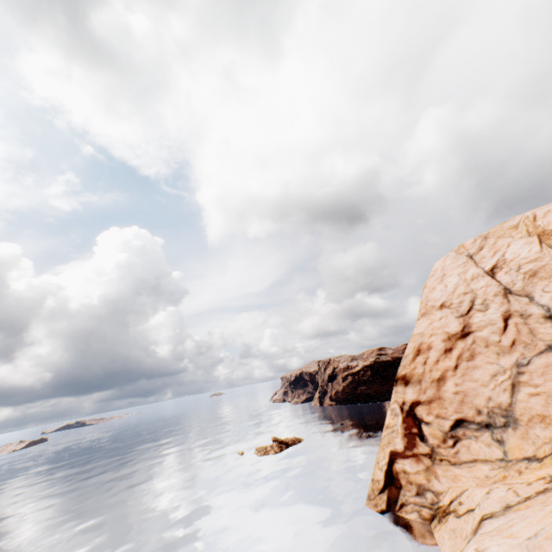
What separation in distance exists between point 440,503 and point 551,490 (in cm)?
1000

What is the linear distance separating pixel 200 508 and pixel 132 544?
8.04 metres

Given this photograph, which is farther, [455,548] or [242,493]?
[242,493]

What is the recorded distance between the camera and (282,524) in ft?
91.8

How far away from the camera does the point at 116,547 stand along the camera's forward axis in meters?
29.6

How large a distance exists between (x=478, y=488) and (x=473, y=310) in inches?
785

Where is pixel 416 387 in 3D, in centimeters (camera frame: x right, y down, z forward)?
(1854, 1477, 3650)

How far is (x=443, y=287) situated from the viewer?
39844 millimetres

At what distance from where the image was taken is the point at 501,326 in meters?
31.2

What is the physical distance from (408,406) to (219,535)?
26039mm

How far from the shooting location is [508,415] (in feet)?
88.9

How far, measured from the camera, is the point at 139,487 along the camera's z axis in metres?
47.2

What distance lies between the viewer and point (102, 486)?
52.2 meters

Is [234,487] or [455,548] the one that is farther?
[234,487]

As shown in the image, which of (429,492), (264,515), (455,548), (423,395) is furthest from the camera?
(423,395)

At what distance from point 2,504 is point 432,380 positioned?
8024 centimetres

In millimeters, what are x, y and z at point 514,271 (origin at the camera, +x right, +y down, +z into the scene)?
(27636, -550, 31984)

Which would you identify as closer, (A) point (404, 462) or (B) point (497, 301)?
(A) point (404, 462)

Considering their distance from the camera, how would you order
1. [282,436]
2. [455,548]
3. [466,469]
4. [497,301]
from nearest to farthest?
[455,548] < [466,469] < [497,301] < [282,436]

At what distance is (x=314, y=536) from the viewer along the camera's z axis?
2522cm

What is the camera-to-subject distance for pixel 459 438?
30.5 m

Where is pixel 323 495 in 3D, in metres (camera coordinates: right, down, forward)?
(5.54, 25.85, 32.50)

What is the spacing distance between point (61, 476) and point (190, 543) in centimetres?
6068
